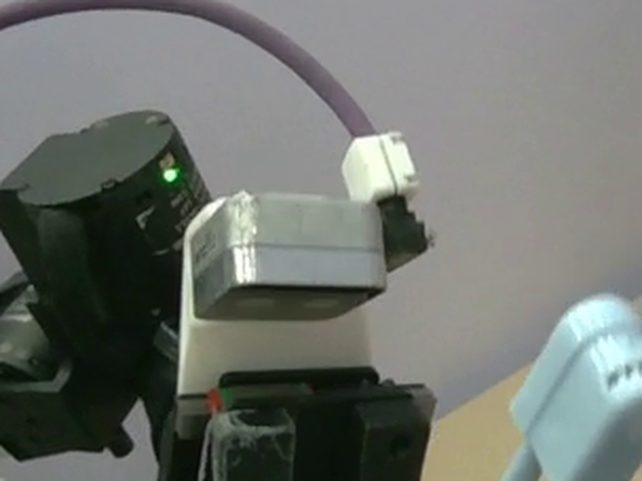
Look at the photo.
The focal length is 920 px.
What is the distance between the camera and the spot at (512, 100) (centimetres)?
75.1 cm.
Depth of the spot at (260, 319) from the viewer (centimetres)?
24.9 cm.
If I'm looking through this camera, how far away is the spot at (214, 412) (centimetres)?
24.8 cm.
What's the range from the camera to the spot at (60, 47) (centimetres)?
67.9 cm.
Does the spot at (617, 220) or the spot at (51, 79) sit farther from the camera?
The spot at (617, 220).
